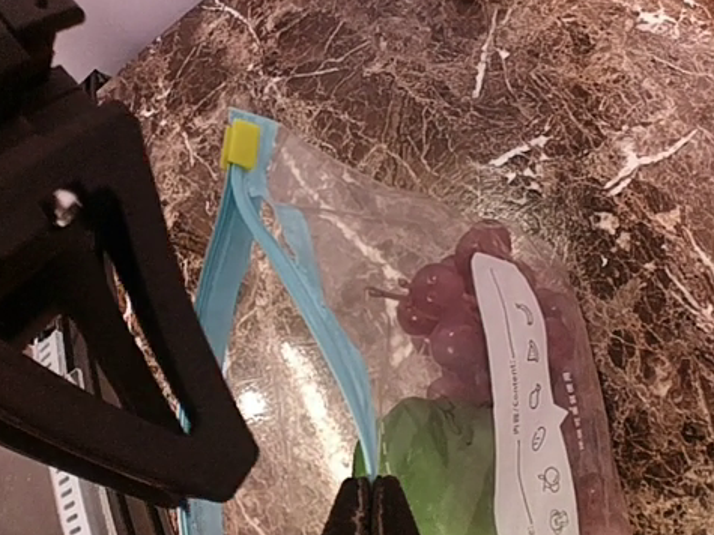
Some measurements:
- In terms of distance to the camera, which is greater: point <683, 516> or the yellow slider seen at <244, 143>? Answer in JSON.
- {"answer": "point <683, 516>"}
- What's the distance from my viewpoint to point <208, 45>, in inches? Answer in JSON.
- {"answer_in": 19.1}
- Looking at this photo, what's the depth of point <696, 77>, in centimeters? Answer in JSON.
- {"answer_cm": 25.7}
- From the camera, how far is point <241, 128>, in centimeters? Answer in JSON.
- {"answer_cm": 13.9}
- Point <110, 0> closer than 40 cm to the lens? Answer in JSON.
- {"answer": false}
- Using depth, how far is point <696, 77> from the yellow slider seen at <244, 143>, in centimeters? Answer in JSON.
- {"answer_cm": 28.3}
